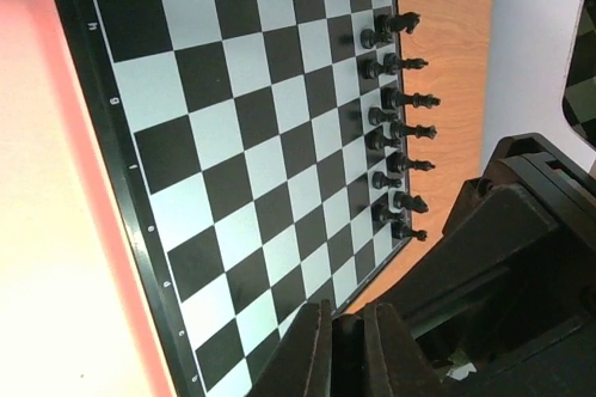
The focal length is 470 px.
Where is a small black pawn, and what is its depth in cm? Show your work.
Pixel: (401, 201)
Edge pixels: (393, 198), (427, 205)
Span in pixels = √((427 − 393)² + (205 − 198)²) = 35 px
True span ≈ 3.2 cm
Distance = focal length × true span / span in pixels = 470 × 3.2 / 35 = 43.0 cm
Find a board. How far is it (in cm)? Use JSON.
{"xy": [219, 57], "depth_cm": 24.9}
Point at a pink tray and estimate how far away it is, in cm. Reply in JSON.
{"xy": [67, 370], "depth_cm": 21.2}
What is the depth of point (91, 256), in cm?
21.5
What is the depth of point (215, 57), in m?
0.247
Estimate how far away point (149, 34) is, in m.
0.214
